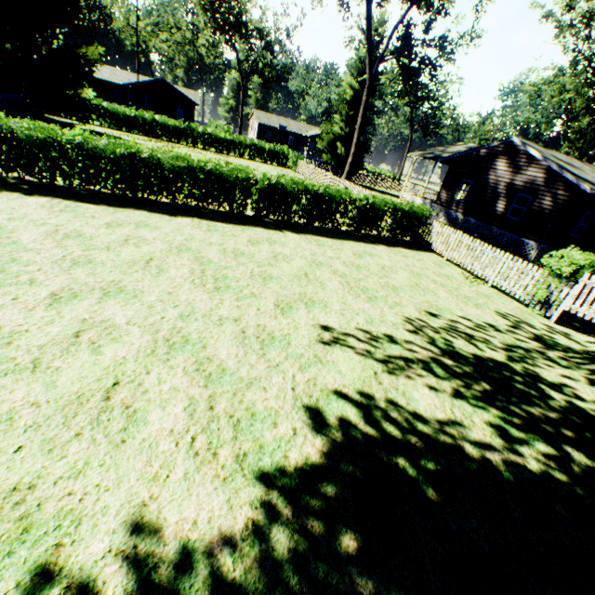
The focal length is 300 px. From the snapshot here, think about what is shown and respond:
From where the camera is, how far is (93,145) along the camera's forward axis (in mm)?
9680

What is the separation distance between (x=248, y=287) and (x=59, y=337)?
362 cm

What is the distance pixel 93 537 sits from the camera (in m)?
2.49

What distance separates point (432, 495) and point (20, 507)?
4124 mm

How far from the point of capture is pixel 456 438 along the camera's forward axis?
4383mm

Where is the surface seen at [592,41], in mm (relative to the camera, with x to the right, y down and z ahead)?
(31517, -27348, 31766)

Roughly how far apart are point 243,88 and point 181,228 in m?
48.3

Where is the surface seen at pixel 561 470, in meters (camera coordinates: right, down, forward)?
(3.83, 2.51, 4.31)

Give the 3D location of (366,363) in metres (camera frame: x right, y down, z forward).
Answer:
(1.28, 1.21, 5.49)

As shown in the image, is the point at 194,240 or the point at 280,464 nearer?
the point at 280,464

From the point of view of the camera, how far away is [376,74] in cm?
3278

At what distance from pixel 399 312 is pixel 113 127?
1394 inches

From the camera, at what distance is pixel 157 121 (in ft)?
98.6

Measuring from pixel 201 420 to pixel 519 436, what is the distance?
16.0 feet

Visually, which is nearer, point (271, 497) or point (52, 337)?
point (271, 497)

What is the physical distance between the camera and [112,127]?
30094 millimetres

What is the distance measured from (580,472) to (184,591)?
5.43 m

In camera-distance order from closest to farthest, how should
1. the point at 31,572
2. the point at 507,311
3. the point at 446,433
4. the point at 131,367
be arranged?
the point at 31,572, the point at 131,367, the point at 446,433, the point at 507,311

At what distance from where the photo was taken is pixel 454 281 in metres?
11.2

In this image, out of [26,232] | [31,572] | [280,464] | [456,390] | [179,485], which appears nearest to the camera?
[31,572]

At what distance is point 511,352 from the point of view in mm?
7199

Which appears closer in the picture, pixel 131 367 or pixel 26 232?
pixel 131 367

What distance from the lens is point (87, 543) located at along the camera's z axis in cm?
245
